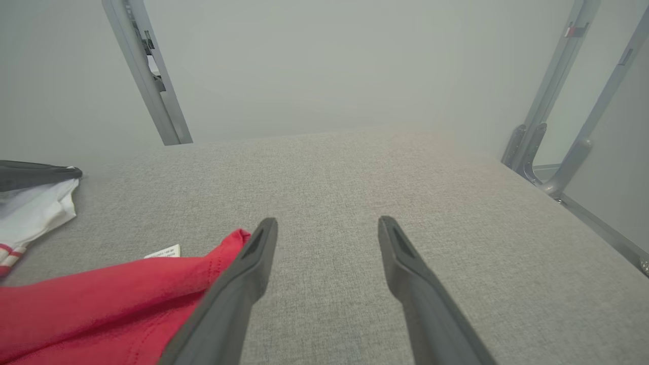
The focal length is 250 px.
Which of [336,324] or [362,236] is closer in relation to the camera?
[336,324]

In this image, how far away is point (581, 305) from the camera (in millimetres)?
161

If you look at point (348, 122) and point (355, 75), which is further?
point (348, 122)

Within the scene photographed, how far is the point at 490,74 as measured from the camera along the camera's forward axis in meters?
0.626

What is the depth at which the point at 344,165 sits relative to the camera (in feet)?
0.977

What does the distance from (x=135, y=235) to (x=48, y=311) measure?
8.6cm

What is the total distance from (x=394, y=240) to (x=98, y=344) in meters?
0.160

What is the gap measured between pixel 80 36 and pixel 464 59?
2.773ft

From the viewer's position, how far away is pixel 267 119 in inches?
25.38

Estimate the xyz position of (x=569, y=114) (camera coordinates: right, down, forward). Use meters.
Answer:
(0.697, -0.251, 0.678)

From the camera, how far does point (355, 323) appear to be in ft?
0.495

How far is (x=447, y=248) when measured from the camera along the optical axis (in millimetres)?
196

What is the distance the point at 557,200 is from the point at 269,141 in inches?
32.55

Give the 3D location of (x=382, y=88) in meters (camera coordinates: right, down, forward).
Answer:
(0.147, -0.288, 0.624)

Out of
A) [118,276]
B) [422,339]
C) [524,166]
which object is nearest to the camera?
[422,339]

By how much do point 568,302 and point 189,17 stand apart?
0.711 m

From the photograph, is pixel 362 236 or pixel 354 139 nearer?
pixel 362 236

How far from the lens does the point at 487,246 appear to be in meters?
0.199

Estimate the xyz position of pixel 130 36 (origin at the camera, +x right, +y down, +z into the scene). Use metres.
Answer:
(-0.400, -0.347, 0.500)

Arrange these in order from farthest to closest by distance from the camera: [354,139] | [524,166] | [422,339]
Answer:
1. [524,166]
2. [354,139]
3. [422,339]

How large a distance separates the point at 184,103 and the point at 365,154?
0.511 meters

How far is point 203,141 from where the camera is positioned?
2.170 ft

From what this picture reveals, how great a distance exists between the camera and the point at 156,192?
25.4 centimetres
